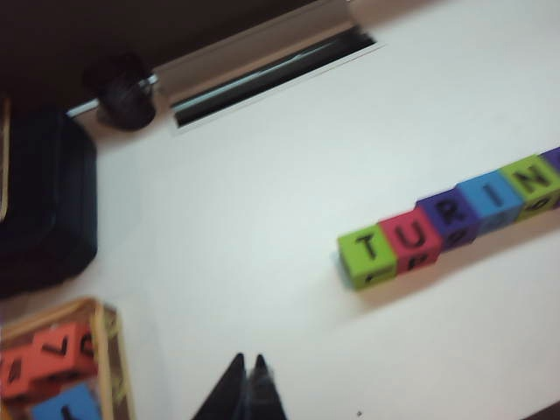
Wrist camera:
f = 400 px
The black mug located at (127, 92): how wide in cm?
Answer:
10 cm
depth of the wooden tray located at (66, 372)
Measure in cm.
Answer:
42 cm
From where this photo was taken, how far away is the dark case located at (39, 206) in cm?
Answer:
50 cm
